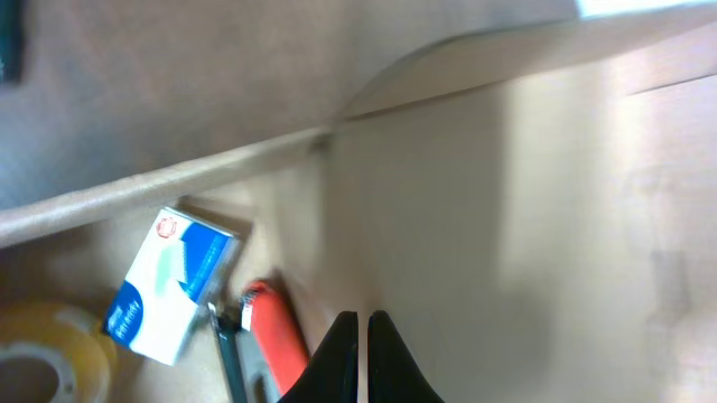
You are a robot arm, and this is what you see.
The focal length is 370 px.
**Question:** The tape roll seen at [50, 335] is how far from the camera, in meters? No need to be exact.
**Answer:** 0.14 m.

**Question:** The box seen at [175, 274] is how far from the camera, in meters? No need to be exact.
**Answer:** 0.16 m.

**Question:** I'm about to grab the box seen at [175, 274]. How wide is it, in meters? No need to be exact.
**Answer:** 0.03 m.

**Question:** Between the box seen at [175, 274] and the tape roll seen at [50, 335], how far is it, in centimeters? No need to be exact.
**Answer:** 5 cm.

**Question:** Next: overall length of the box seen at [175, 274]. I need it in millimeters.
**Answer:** 61 mm.

